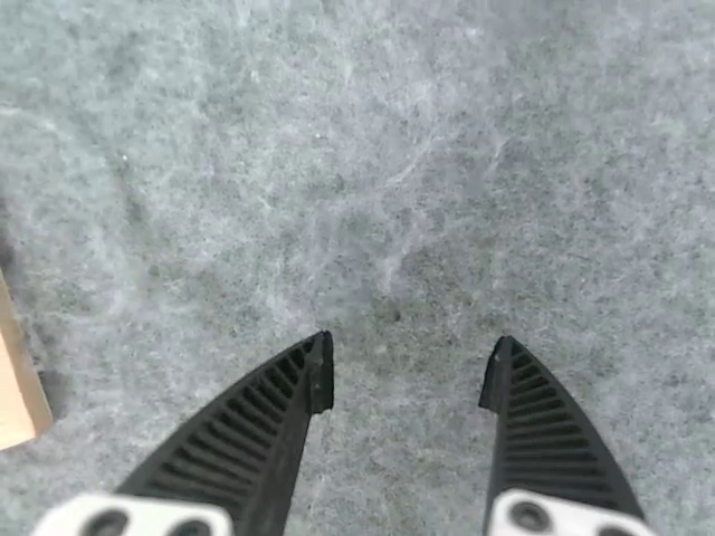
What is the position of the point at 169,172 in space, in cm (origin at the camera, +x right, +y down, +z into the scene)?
(-5.4, -2.6, 15.0)

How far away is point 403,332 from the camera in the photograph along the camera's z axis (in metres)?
0.15

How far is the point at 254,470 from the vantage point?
84mm

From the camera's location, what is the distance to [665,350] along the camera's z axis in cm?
15.8

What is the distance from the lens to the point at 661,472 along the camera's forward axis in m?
0.16

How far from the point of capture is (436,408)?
0.505 feet

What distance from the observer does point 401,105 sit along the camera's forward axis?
151 mm

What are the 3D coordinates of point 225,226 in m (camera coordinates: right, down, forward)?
(-0.038, -0.011, 0.151)

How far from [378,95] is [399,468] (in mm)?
112

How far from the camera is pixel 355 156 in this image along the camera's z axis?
151 millimetres

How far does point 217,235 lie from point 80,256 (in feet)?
0.13

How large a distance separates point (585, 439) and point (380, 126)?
0.10 m

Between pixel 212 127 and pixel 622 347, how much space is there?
0.14 m

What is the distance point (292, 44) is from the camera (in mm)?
150

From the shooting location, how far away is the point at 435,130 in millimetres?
152

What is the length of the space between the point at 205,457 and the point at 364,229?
0.277ft

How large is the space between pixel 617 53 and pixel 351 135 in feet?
0.28

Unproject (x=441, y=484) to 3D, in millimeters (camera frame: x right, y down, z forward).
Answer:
(27, 67, 154)
